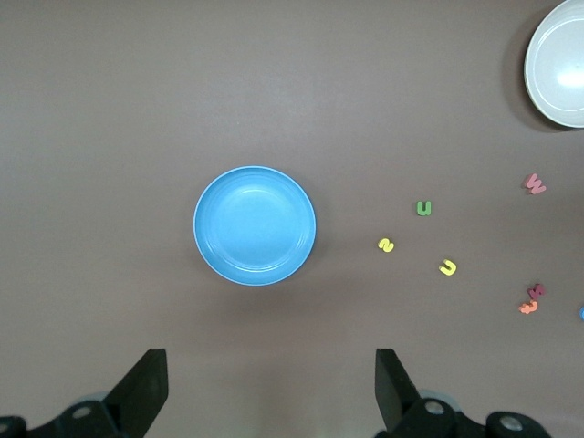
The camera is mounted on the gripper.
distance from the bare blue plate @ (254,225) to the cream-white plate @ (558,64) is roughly 21.8 inches
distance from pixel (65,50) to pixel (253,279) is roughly 18.4 inches
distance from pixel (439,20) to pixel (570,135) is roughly 11.6 inches
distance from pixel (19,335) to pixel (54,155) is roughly 12.9 inches
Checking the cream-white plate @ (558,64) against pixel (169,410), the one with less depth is the cream-white plate @ (558,64).
